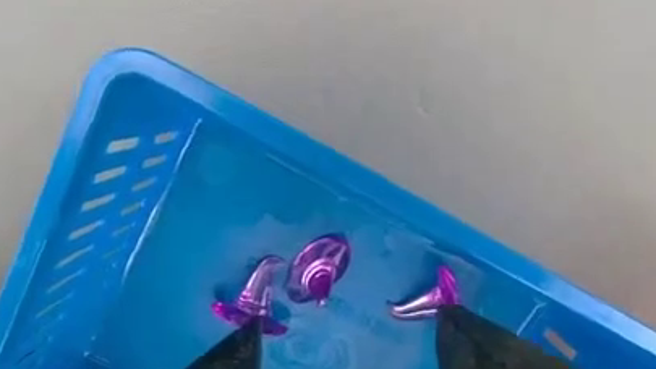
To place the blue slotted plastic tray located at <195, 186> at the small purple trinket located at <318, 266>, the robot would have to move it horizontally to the right in the image.
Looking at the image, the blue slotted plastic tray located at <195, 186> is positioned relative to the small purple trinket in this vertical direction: up.
